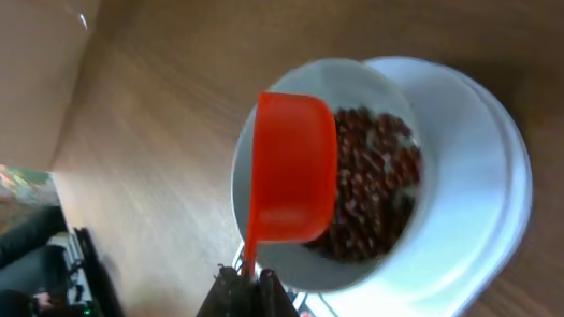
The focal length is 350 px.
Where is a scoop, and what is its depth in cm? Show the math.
Pixel: (293, 152)
Endpoints: (252, 183), (334, 189)
Apparent size = √((334 - 252)² + (189 - 183)²) = 82 px
True size ≈ 2.8 cm
Depth = focal length · true size / apparent size = 350 · 2.8 / 82 = 12.0 cm
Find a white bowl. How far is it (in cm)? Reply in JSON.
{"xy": [336, 80], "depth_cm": 19.2}
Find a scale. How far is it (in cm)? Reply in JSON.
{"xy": [393, 314], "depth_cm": 19.7}
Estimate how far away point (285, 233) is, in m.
0.12
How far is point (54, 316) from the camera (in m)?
0.46
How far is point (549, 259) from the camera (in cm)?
17.0
